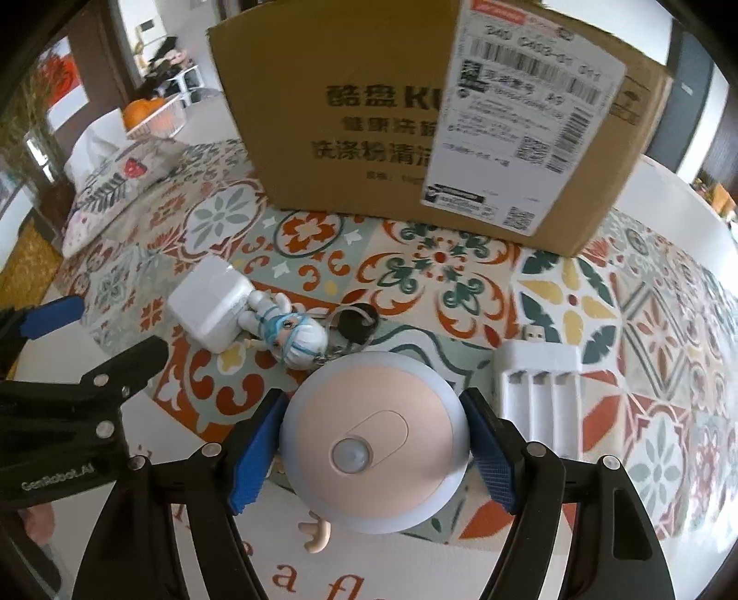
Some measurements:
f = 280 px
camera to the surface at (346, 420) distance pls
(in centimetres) ~8.9 cm
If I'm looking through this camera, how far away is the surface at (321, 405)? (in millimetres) ~92 mm
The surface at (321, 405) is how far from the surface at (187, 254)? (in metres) ~0.184 m
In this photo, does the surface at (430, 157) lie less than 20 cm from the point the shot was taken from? yes
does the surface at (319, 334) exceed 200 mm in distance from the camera no
